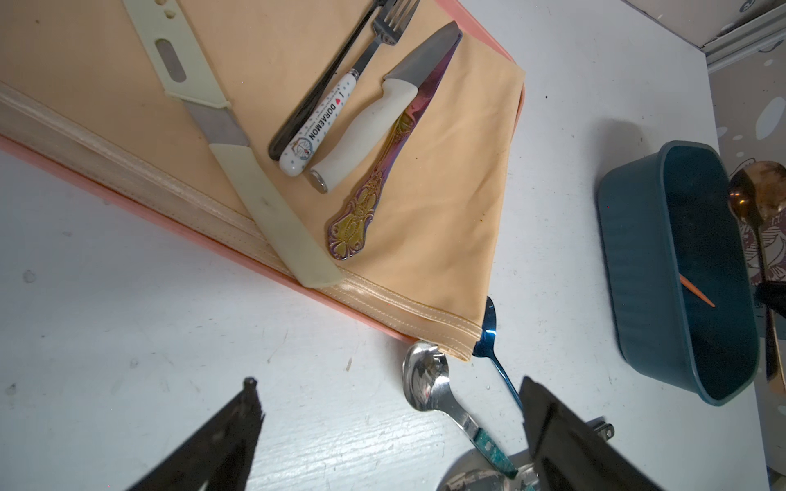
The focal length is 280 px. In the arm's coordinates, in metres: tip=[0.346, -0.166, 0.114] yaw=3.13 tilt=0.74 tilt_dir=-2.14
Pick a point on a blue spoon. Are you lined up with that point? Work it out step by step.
Blue spoon: pixel (489, 335)
Going straight down, the gripper lands at: (327, 342)
Offset right in the image ~ 0.124 m
Offset up in the image ~ -0.003 m
Image right, in the arm's axes = (cos(yaw), sin(yaw)) = (cos(3.13), sin(3.13)) = (-1.000, 0.012)
Image up, in the arm's axes = (-sin(yaw), cos(yaw)) = (-0.012, -1.000)
Move = offset right * image right + offset up * image up = 0.124 * (-1.000, 0.012) + (-0.003) * (-0.012, -1.000) = (-0.124, 0.004) m
New position = tip + move = (0.346, -0.166) + (-0.124, 0.004) = (0.222, -0.162) m
Length of the move = sqrt((-0.124)**2 + 0.004**2) = 0.124 m
Lined up (within 0.02 m)? 0.124 >= 0.02, so no
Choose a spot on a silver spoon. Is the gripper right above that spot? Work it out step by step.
Silver spoon: pixel (425, 378)
Going straight down, the gripper lands at: (327, 342)
Offset right in the image ~ 0.066 m
Offset up in the image ~ -0.026 m
Image right, in the arm's axes = (cos(yaw), sin(yaw)) = (cos(3.13), sin(3.13)) = (-1.000, 0.012)
Image up, in the arm's axes = (-sin(yaw), cos(yaw)) = (-0.012, -1.000)
Move = offset right * image right + offset up * image up = 0.066 * (-1.000, 0.012) + (-0.026) * (-0.012, -1.000) = (-0.066, 0.027) m
New position = tip + move = (0.346, -0.166) + (-0.066, 0.027) = (0.280, -0.139) m
Length of the move = sqrt((-0.066)**2 + 0.027**2) = 0.071 m
Lined up (within 0.02 m)? 0.071 >= 0.02, so no
